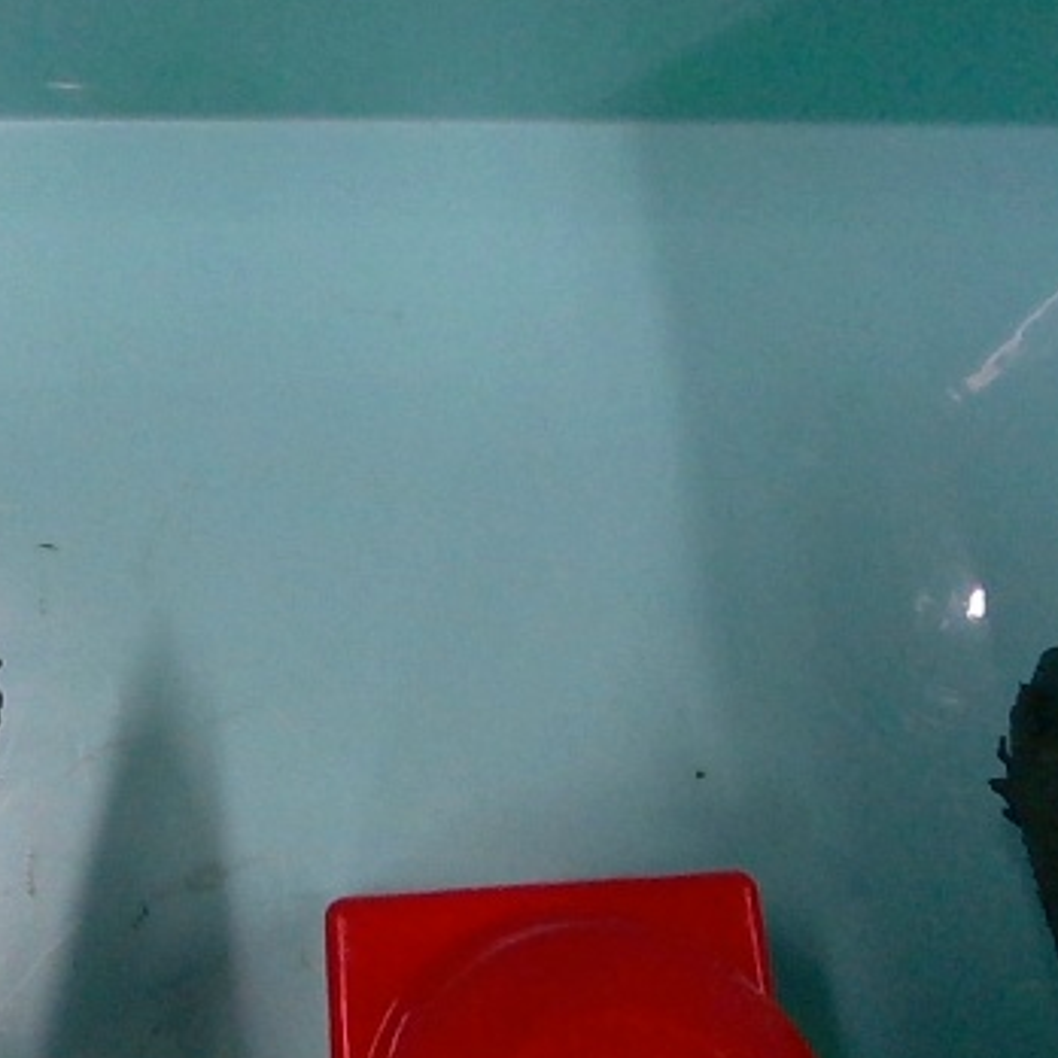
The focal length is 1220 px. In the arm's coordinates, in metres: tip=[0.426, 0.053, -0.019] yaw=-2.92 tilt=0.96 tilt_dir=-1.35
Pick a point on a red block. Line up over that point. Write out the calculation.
Red block: pixel (567, 998)
Spot straight below the gripper: (482, 726)
Offset right in the picture ≈ 0.002 m
Offset up in the picture ≈ -0.024 m
Picture right, in the arm's axes = (cos(yaw), sin(yaw)) = (cos(-2.92), sin(-2.92)) = (-0.976, -0.220)
Picture up, in the arm's axes = (-sin(yaw), cos(yaw)) = (0.220, -0.976)
Move = offset right · picture right + offset up · picture up = 0.002 · (-0.976, -0.220) + (-0.024) · (0.220, -0.976) = (-0.007, 0.023) m
Goal = tip + move = (0.426, 0.053) + (-0.007, 0.023) = (0.419, 0.076) m
Distance to move = √((-0.007)² + 0.023²) = 0.024 m
Lined up before moving (within 0.02 m)? 0.024 ≥ 0.02, so no
